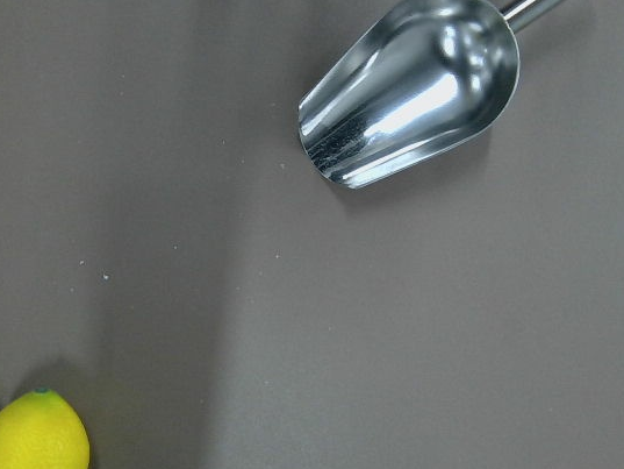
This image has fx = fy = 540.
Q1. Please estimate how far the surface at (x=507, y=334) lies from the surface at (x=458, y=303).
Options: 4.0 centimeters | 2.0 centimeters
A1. 4.0 centimeters

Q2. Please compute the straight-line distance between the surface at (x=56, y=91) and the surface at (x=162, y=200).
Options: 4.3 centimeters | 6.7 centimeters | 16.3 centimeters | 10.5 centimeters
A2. 10.5 centimeters

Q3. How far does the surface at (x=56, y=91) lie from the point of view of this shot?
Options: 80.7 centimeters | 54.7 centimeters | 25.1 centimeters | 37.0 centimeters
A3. 37.0 centimeters

